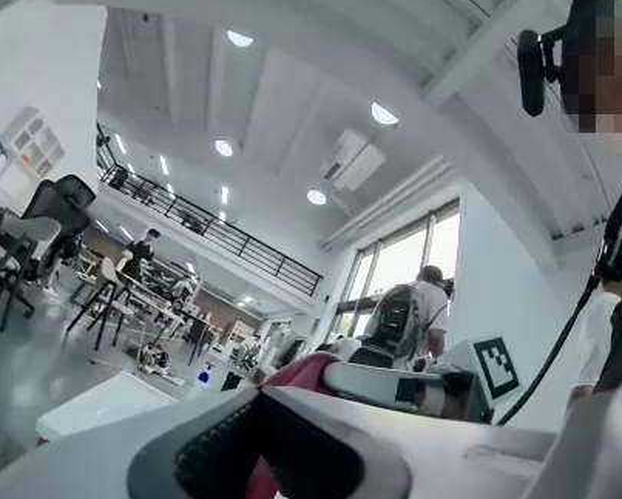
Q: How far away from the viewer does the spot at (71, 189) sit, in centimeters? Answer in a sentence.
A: Looking through the camera, the spot at (71, 189) is about 112.2 cm away.
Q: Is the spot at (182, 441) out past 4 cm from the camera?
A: yes
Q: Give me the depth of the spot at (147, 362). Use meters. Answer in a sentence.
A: The distance from the camera to the spot at (147, 362) is 1.773 m.
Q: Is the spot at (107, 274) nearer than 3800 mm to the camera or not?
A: yes
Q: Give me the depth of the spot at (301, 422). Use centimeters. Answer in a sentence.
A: Seen from the camera, the spot at (301, 422) lies at a depth of 7.4 cm.
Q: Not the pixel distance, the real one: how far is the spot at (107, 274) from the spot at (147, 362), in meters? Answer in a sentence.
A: The vector from the spot at (107, 274) to the spot at (147, 362) has a length of 0.990 m.
